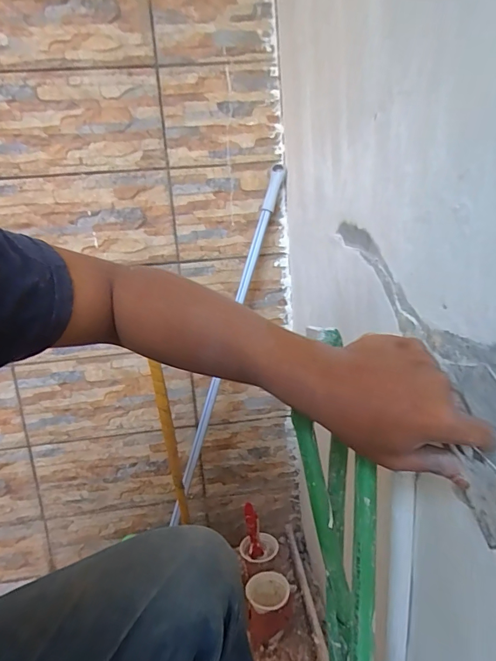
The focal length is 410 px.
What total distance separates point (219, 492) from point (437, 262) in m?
0.914

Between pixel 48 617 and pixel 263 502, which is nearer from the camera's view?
pixel 48 617

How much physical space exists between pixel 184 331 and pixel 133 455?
0.794 m

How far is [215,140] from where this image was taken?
90.8cm

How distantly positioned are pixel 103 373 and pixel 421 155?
0.846 metres

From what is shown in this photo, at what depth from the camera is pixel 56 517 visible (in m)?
1.041

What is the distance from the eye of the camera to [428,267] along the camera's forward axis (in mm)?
357

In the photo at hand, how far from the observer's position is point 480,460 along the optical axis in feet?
0.879

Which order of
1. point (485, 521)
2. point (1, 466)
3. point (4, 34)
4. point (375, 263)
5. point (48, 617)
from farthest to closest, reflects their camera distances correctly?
point (1, 466), point (4, 34), point (375, 263), point (48, 617), point (485, 521)

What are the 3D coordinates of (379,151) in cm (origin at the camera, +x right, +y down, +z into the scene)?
(13.9, -18.9, 43.4)

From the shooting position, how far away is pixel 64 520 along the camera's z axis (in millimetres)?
1045

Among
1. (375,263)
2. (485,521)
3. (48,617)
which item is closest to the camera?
(485,521)

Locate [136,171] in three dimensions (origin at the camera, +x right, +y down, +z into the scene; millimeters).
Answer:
(-247, -351, 904)

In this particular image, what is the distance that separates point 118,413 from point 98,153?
1.976ft

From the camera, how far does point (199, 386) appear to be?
39.86 inches

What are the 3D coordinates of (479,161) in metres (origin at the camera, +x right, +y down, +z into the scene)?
(0.157, -0.115, 0.279)

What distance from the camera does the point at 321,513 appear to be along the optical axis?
358mm

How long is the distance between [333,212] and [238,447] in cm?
67.7

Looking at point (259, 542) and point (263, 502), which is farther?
point (263, 502)

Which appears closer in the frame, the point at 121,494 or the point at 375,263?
the point at 375,263

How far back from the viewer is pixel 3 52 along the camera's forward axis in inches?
32.60

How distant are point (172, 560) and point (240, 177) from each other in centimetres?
78.3

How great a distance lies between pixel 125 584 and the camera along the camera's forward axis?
0.379 metres
